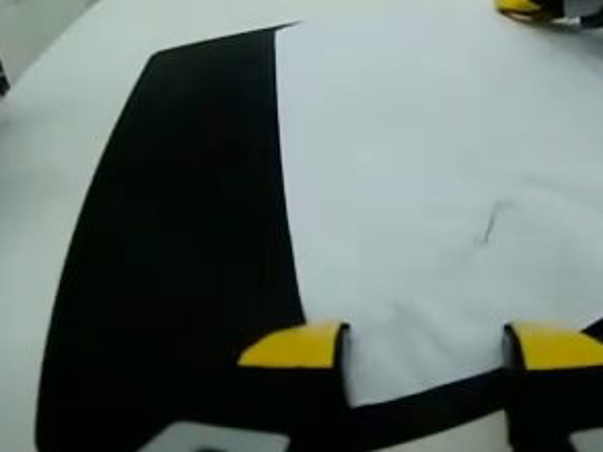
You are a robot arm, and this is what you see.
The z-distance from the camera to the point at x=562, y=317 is 11.5 centimeters.
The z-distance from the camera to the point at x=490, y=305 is 12.5 centimeters.
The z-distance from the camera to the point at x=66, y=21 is 199.2 centimeters.
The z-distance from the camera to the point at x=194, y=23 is 37.9 centimeters.
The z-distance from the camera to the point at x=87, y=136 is 25.8 centimeters.
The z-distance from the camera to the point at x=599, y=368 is 7.8 centimeters.
